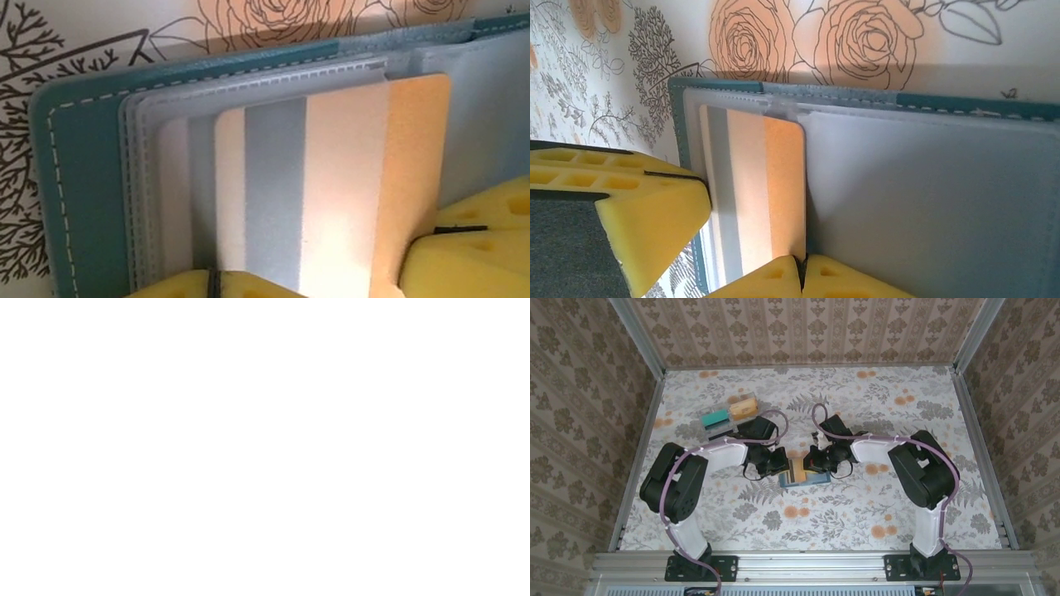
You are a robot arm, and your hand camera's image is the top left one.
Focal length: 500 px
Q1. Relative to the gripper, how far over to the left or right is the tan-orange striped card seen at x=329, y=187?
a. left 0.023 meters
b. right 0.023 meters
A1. b.

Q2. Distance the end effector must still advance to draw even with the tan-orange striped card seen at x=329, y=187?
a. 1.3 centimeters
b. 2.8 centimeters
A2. a.

